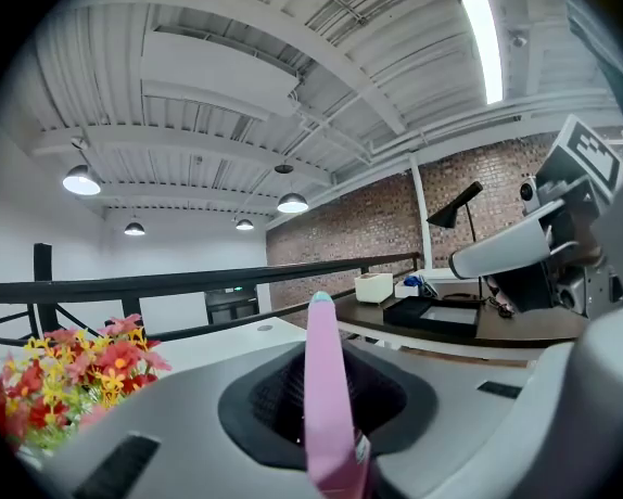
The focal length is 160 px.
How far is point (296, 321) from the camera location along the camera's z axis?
357.0cm

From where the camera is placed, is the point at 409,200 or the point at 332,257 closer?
the point at 409,200

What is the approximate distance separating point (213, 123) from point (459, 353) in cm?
315.1

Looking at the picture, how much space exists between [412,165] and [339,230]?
6.868 ft

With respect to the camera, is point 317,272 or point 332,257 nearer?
point 317,272

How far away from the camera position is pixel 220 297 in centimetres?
463.8

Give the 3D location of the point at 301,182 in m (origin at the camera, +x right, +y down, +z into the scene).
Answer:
(-0.268, -1.674, 3.974)

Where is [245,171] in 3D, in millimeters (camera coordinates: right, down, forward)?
(-1390, -1644, 3211)

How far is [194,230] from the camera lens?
4.296 m

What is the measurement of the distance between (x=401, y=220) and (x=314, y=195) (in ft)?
7.853

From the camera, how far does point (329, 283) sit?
12.356ft

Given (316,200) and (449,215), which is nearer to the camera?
(449,215)

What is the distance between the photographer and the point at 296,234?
4.935m

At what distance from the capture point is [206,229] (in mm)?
4539

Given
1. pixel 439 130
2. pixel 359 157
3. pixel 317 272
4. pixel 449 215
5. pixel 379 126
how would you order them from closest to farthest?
pixel 449 215 → pixel 317 272 → pixel 439 130 → pixel 379 126 → pixel 359 157

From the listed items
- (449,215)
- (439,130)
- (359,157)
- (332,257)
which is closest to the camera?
(449,215)

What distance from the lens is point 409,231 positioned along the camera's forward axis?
2.719 m

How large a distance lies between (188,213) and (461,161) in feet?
21.104

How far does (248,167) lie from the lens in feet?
10.068

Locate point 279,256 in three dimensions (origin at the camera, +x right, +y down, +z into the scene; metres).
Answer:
(-1.089, 0.235, 5.516)

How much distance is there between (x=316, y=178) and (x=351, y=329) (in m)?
3.340

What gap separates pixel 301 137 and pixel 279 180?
141.4 centimetres

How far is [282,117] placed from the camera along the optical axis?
1.997 m
